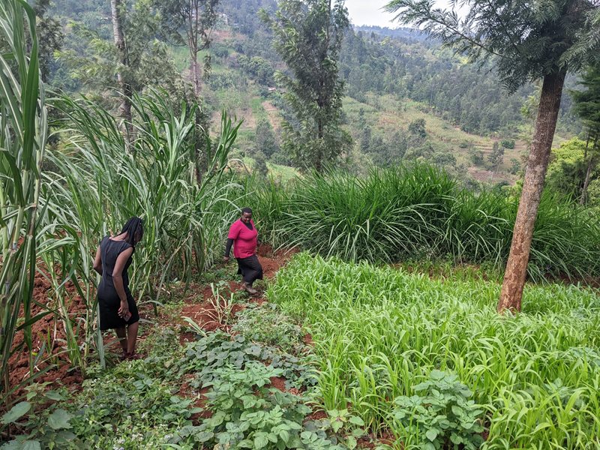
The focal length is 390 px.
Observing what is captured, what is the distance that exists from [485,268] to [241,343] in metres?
4.28

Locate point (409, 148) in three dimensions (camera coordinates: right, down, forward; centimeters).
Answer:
(1108, -775, 3912)

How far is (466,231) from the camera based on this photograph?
6.03 meters

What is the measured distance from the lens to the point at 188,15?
13.8 meters

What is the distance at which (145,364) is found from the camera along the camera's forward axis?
2697 mm

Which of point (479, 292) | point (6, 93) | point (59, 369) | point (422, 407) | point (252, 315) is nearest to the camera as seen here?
point (6, 93)

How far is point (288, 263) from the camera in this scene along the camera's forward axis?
5277mm

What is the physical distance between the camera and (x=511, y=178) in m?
39.7

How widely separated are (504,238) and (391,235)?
1.73 metres

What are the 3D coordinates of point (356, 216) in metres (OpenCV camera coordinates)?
(0.85, -0.13, 5.84)

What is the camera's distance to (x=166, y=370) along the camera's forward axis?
107 inches

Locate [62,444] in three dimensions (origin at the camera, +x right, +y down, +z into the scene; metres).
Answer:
(-1.13, 1.04, 1.84)

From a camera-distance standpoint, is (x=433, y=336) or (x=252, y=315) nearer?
(x=433, y=336)

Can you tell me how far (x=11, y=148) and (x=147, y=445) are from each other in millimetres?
1588

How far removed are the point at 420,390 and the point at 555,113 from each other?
3.04 m

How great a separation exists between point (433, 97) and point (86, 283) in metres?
66.0

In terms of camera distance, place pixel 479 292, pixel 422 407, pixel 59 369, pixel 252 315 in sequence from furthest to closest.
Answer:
pixel 479 292 → pixel 252 315 → pixel 59 369 → pixel 422 407

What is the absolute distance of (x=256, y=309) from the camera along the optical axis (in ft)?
12.4

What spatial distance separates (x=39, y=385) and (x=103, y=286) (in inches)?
28.2

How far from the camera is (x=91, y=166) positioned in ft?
10.2

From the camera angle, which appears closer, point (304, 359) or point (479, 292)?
point (304, 359)

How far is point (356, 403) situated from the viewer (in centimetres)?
226
